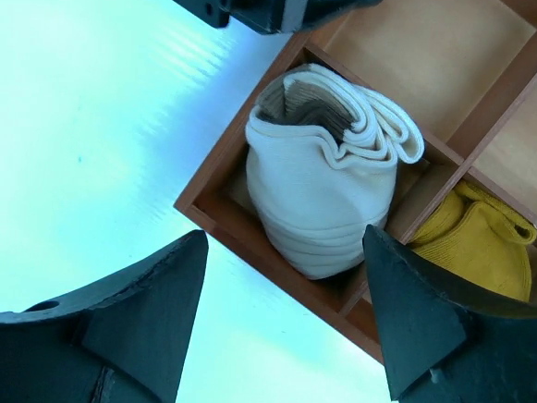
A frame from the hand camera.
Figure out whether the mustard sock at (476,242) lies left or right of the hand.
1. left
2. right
2
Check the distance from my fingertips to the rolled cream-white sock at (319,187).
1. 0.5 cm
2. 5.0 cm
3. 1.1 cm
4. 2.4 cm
4
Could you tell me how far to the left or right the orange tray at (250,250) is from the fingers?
Left 1.5 cm
